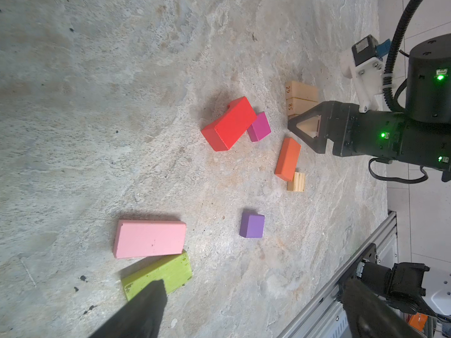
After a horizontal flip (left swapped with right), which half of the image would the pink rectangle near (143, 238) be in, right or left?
right
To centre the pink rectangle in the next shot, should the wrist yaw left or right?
left
